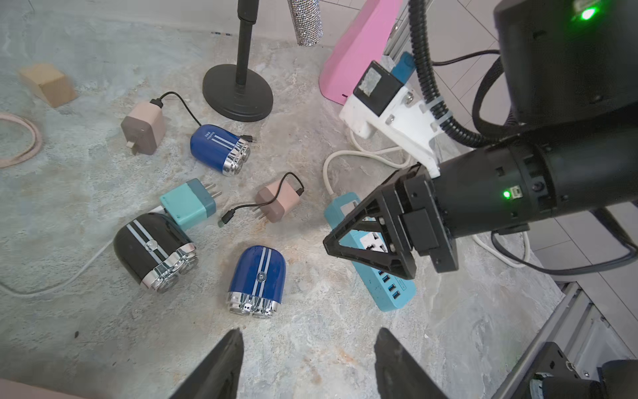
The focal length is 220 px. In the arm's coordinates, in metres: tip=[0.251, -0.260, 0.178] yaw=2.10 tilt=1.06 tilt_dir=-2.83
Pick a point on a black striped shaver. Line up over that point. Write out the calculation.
Black striped shaver: at (152, 247)
Where the gripper would land: (253, 347)
Error right in the image ≈ -0.108 m
Error up in the image ≈ 0.077 m
Image right, in the arm's axes = (cos(yaw), sin(yaw)) = (cos(2.10), sin(2.10)) = (-0.505, 0.863)
Image up, in the arm's axes = (-sin(yaw), cos(yaw)) = (-0.863, -0.505)
Move = error right × image right + error up × image up = -0.108 × (-0.505, 0.863) + 0.077 × (-0.863, -0.505) = (-0.012, -0.132) m
Target = tip + move = (0.251, -0.260) + (-0.012, -0.132) = (0.239, -0.392) m
Distance to move = √((-0.012)² + (-0.132)²) = 0.133 m
Already lined up (within 0.02 m)? 0.133 ≥ 0.02, so no
